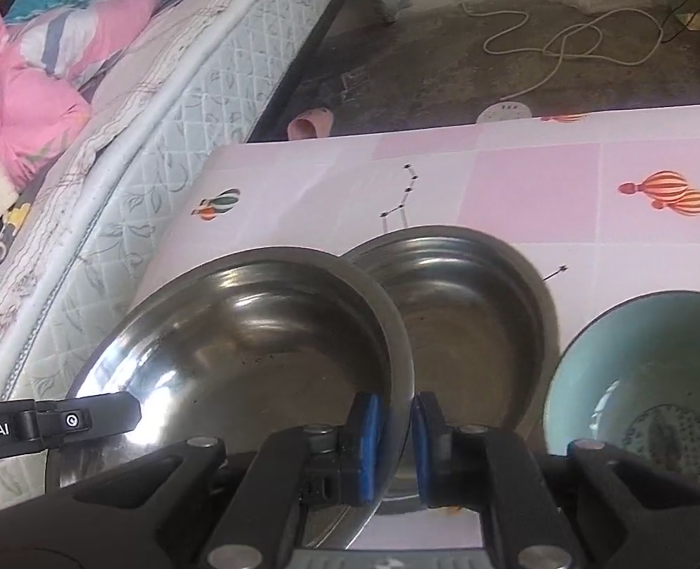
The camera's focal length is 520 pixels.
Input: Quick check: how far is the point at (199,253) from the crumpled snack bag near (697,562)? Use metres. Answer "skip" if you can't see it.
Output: skip
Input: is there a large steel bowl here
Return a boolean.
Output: true
